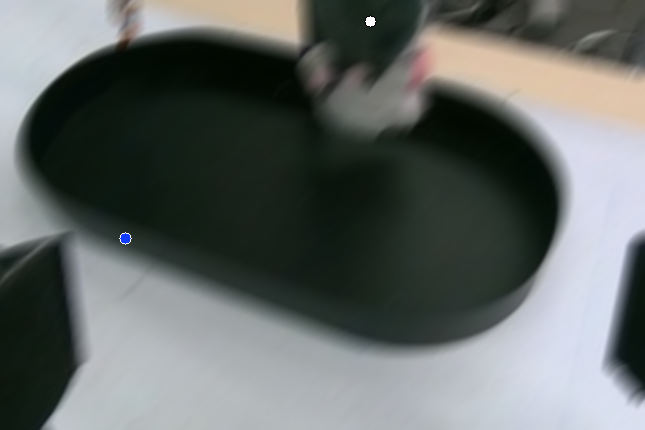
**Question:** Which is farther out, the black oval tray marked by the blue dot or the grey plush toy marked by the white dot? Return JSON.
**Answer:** {"estimate": "black oval tray"}

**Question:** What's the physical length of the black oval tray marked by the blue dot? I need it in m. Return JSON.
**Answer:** {"estimate_m": 0.294}

